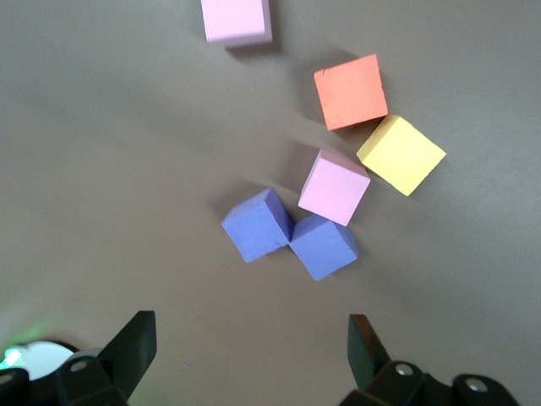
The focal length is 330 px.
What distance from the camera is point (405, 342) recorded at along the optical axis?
1.572 ft

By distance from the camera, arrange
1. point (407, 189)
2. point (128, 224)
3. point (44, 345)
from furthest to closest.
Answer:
point (44, 345), point (128, 224), point (407, 189)

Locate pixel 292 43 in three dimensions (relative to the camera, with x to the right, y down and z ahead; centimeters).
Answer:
(2.3, -18.7, 37.4)

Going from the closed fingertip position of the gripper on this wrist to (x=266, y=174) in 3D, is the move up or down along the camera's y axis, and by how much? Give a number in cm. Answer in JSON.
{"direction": "up", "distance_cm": 10.4}

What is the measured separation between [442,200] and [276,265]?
0.766 ft

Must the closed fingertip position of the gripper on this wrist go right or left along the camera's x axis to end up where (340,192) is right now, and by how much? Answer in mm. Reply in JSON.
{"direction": "right", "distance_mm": 83}

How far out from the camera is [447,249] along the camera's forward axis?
426 millimetres

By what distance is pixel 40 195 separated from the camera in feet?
1.582

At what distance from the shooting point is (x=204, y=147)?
426 mm

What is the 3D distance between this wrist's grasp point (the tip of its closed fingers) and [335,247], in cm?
23.5

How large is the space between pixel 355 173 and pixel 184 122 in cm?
22.5

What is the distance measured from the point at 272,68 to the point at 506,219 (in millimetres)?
342

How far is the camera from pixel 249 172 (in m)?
0.429

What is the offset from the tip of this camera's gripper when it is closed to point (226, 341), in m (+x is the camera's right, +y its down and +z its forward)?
(-0.064, 0.153, 0.358)

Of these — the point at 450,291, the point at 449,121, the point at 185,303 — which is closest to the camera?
the point at 449,121

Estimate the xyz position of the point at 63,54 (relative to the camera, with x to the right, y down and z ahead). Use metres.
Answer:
(-0.266, -0.193, 0.412)

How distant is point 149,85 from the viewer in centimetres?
41.0

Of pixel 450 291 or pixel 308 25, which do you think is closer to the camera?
pixel 308 25

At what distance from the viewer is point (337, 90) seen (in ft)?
1.075

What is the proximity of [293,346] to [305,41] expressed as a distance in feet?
1.401

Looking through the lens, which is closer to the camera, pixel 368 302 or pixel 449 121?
pixel 449 121

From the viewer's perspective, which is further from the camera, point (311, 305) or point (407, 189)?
point (311, 305)

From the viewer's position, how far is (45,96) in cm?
43.3

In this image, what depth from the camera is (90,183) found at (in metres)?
0.465

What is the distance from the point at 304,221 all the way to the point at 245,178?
0.096 metres

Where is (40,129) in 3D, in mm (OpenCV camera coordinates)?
(-321, -106, 449)

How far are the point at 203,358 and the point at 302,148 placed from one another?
0.380 m
